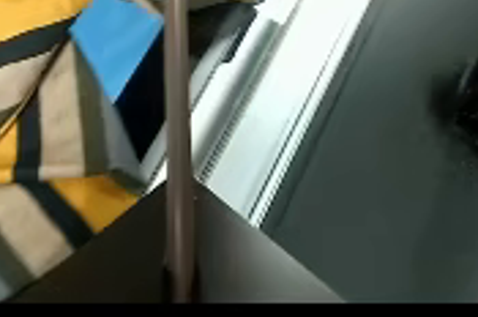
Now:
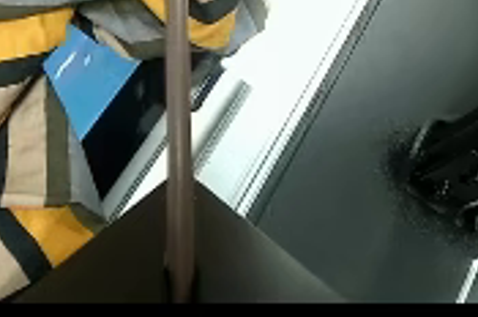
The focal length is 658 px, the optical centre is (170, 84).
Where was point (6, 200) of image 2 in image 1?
[44, 172]
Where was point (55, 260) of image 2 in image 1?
[97, 228]
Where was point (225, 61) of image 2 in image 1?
[257, 6]
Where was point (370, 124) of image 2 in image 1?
[412, 65]
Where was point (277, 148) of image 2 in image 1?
[315, 97]
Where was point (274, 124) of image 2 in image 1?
[312, 72]
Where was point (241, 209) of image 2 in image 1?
[283, 162]
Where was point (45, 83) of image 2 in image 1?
[72, 48]
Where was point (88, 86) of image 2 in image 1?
[117, 47]
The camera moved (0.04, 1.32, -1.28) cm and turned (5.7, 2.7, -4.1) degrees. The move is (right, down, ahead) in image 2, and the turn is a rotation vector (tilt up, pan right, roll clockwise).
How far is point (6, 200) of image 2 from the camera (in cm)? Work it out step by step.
In image 1: (44, 172)
Lens distortion: small
Corrected for the turn = (44, 172) rotated by (-5.7, -2.7, 4.1) degrees = (0, 230)
Parallax in y = 230 - 200 = 30 px
Pixels from centre = 230 - 84 = 146 px
Depth = (focal length * move down - pixels from centre * move ahead) / parallax = (658 * 1.32 - 146 * (-1.28)) / 30 = (868.56 - (-186.88)) / 30 = 1055.44 / 30 = 35.2 cm
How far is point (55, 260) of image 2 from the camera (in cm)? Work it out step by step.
In image 1: (97, 228)
Lens distortion: small
Corrected for the turn = (97, 228) rotated by (-5.7, -2.7, 4.1) degrees = (50, 293)
Parallax in y = 293 - 260 = 33 px
Pixels from centre = 293 - 84 = 209 px
Depth = (focal length * move down - pixels from centre * move ahead) / parallax = (658 * 1.32 - 209 * (-1.28)) / 33 = (868.56 - (-267.52)) / 33 = 1136.08 / 33 = 34.4 cm
